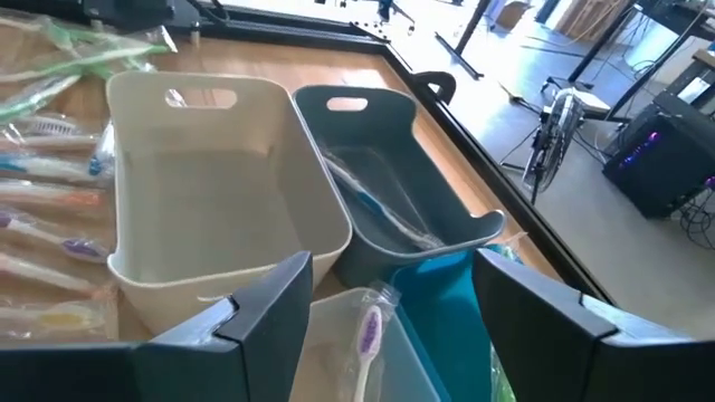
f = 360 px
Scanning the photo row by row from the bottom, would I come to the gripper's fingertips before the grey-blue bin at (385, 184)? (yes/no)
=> Yes.
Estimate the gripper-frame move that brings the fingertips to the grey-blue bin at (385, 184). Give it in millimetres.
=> Shift 12 millimetres right, 68 millimetres down and 284 millimetres forward.
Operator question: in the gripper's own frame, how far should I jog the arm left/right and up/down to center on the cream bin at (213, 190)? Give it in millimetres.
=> To center the cream bin at (213, 190) on the tool axis, the gripper moves 145 millimetres left and 49 millimetres down.
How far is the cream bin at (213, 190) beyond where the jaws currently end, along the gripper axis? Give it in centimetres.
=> Around 21 centimetres forward.
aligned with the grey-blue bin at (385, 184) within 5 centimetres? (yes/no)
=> no
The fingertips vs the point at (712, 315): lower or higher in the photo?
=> In the photo, the fingertips appear higher than the point at (712, 315).
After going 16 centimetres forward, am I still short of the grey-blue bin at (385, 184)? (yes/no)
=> yes
